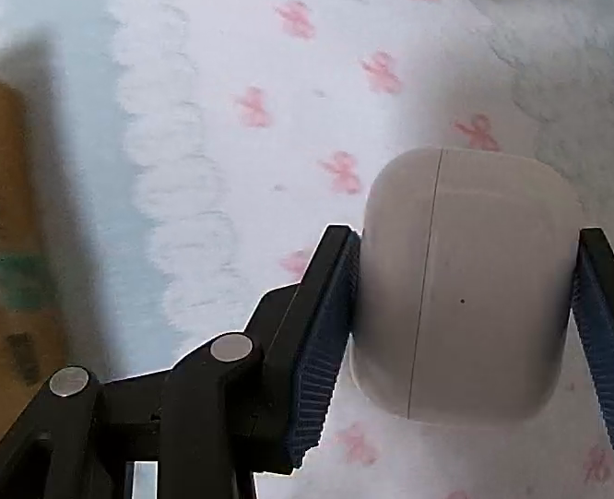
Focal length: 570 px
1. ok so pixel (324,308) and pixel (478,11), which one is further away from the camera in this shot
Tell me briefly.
Pixel (478,11) lies farther out.
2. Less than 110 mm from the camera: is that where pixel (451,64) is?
No
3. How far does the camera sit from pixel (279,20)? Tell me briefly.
About 213 mm from the camera.
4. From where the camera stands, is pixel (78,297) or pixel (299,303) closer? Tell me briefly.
pixel (299,303)
